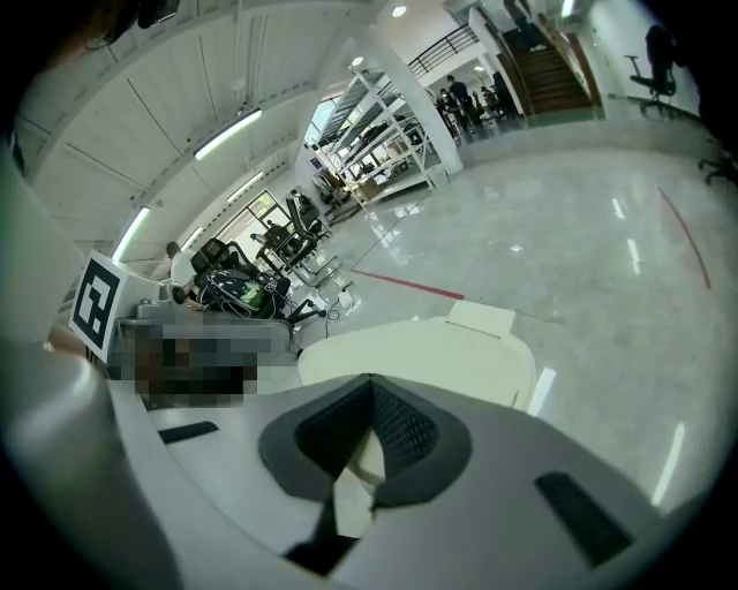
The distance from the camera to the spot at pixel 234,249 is 128.3 cm.
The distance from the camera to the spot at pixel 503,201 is 102.6 cm.
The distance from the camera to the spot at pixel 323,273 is 225.7 cm.
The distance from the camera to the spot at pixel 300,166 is 422.3 cm.
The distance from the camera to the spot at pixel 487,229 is 93.9 cm.
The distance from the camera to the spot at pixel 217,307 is 96.1 cm.
